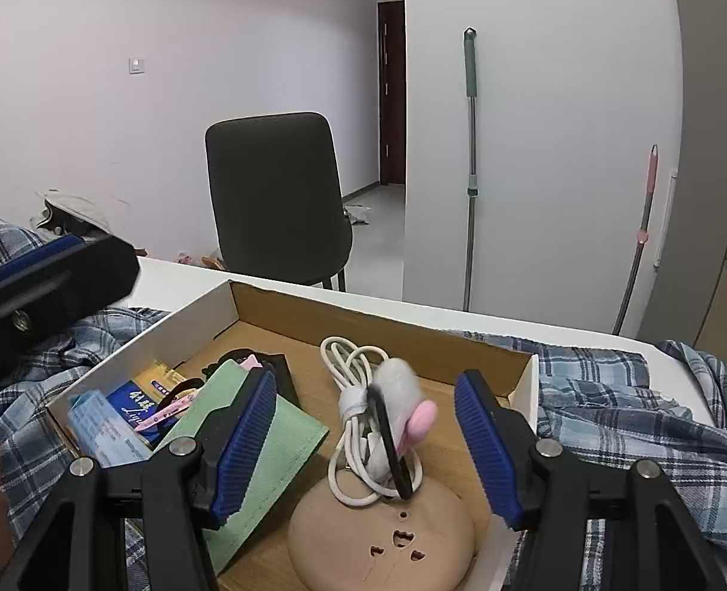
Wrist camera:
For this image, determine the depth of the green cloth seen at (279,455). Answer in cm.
The green cloth seen at (279,455) sits about 15.9 cm away.
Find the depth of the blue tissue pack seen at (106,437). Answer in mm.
Around 120 mm.
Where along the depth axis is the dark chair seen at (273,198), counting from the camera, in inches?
I'd say 37.5 in.
